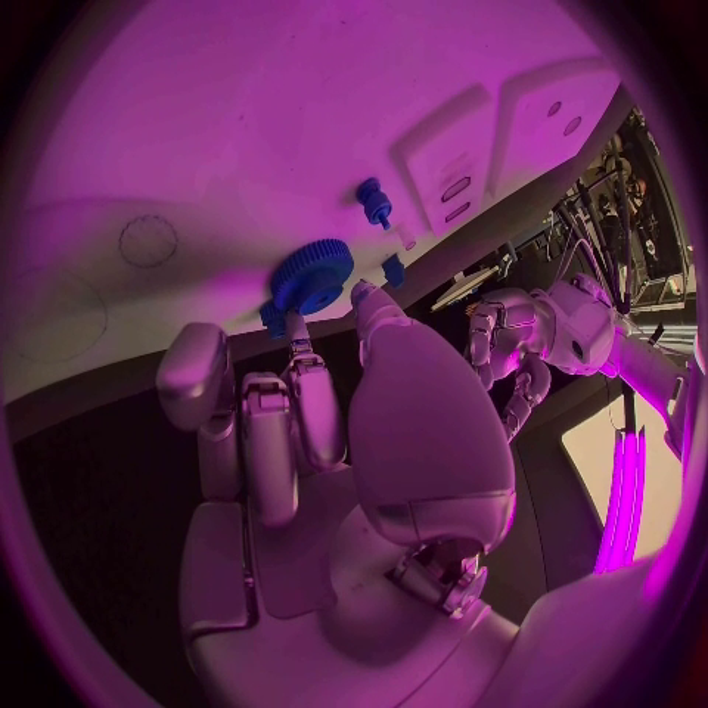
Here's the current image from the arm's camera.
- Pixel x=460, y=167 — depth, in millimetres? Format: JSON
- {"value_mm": 86}
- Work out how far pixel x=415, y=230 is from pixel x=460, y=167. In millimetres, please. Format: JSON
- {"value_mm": 72}
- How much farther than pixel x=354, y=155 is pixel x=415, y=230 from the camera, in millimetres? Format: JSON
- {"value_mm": 90}
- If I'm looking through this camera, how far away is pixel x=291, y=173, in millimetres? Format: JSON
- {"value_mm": 63}
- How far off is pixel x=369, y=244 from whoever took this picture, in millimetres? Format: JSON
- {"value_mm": 146}
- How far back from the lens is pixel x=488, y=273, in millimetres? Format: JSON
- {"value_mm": 1142}
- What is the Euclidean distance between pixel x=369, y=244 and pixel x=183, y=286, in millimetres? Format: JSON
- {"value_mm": 127}
